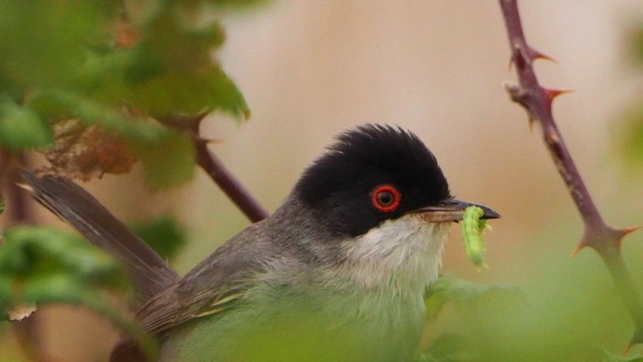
From the viewpoint of this photo, the bird is 344 mm away.
